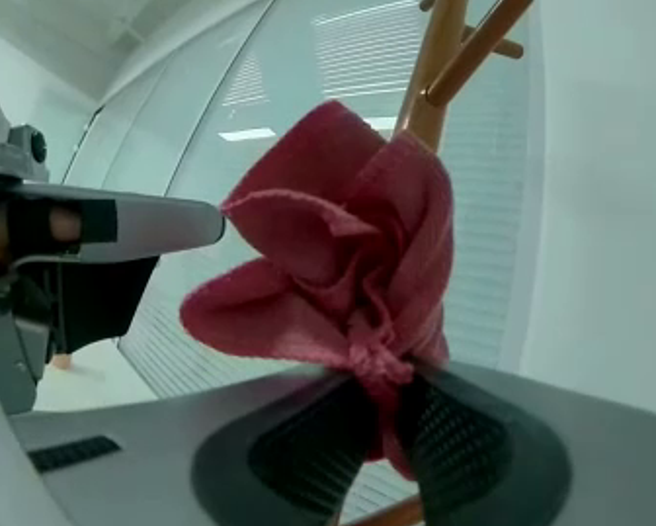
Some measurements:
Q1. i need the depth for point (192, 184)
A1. 82.7 centimeters from the camera.

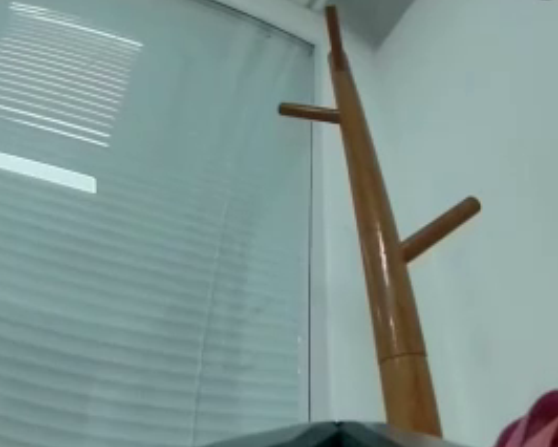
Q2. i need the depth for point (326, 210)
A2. 59.8 centimeters from the camera.

